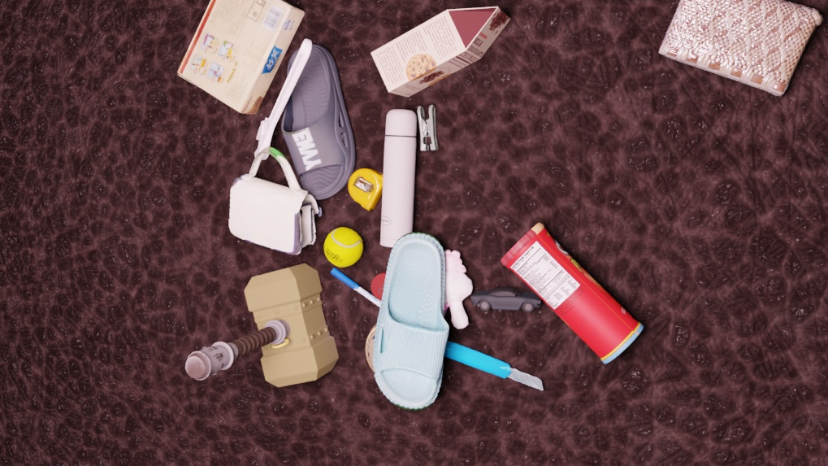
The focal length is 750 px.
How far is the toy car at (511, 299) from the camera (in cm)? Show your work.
Opposite edges: (471, 299), (541, 300)
Actual size parallel to the image plane ≈ 11.0 cm
Apparent size = sqrt((541 - 471)^2 + (300 - 299)^2) = 70 px
Distance from the camera = focal length * actual size / apparent size = 750 * 11.0 / 70 = 117.9 cm
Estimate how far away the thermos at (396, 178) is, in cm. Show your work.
Opposite edges: (401, 108), (394, 245)
Actual size parallel to the image plane ≈ 22.4 cm
Apparent size = sqrt((401 - 394)^2 + (245 - 108)^2) = 137 px
Distance from the camera = focal length * actual size / apparent size = 750 * 22.4 / 137 = 122.6 cm
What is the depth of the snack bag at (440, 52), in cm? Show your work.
Opposite edges: (381, 79), (503, 12)
Actual size parallel to the image plane ≈ 21.9 cm
Apparent size = sqrt((503 - 381)^2 + (79 - 12)^2) = 139 px
Distance from the camera = focal length * actual size / apparent size = 750 * 21.9 / 139 = 118.2 cm
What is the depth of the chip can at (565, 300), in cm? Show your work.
Opposite edges: (519, 239), (627, 347)
Actual size parallel to the image plane ≈ 22.9 cm
Apparent size = sqrt((627 - 519)^2 + (347 - 239)^2) = 153 px
Distance from the camera = focal length * actual size / apparent size = 750 * 22.9 / 153 = 112.3 cm
